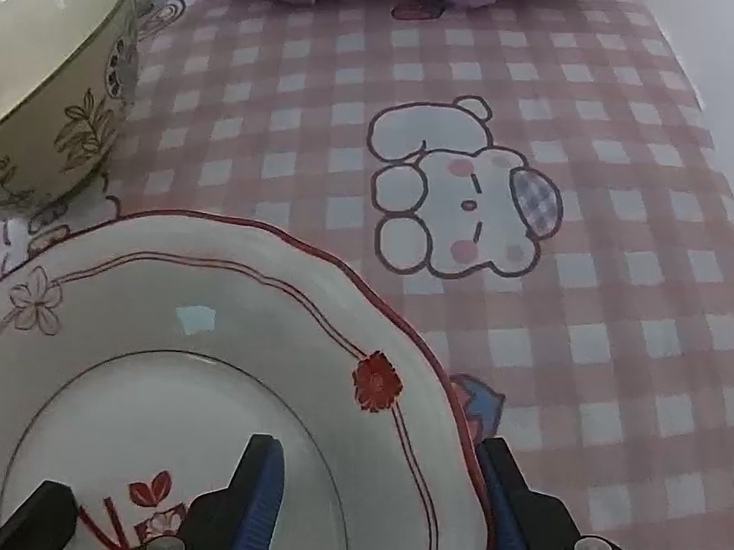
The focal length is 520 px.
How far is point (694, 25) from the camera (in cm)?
28.9
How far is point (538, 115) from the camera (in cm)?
17.9
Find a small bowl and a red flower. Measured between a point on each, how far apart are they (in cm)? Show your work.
Small bowl: at (2, 126), depth ≈ 11.0 cm
Red flower: at (375, 376), depth ≈ 11.3 cm
Gap across the image ≈ 12.4 cm
Depth gap = 11.3 - 11.0 = 0.3 cm
Straight-line distance = √(gap across the image² + depth gap²) = √(12.4² + 0.3²) = 12.4 cm
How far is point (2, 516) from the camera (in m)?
0.122
